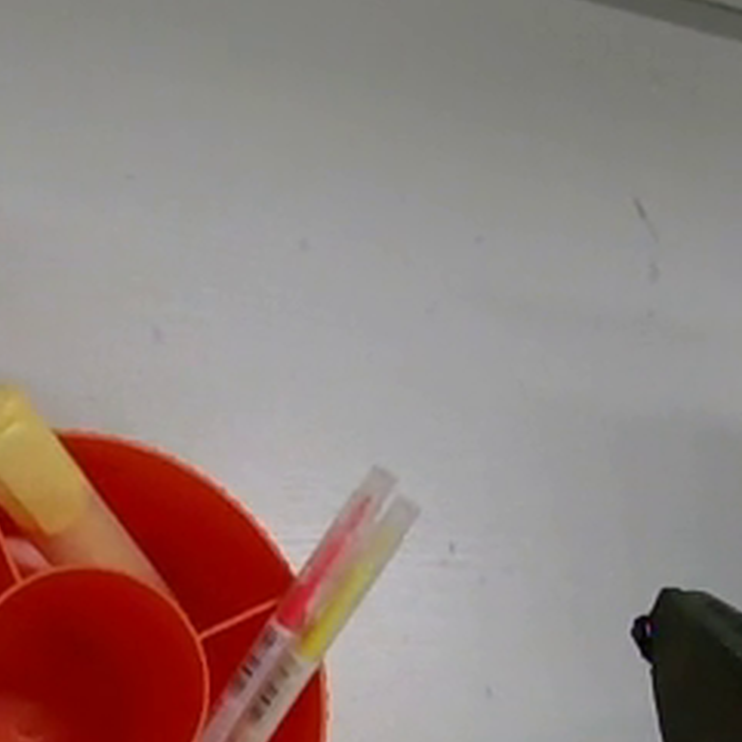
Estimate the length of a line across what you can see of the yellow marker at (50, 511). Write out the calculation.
Physical span ~ 2.3 cm
Edge pixels: (22, 533), (91, 481)
Apparent span = sqrt((91 - 22)**2 + (533 - 481)**2) = 86 px
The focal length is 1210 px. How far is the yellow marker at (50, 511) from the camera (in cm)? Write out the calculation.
Depth = focal length * physical span / apparent span = 1210 * 2.3 / 86 = 32.4 cm
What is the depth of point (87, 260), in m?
0.458
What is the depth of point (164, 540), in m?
0.368
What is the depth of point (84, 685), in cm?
36.9
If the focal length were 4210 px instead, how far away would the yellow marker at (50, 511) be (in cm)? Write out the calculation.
Depth = focal length * physical span / apparent span = 4210 * 2.3 / 86 = 112.6 cm
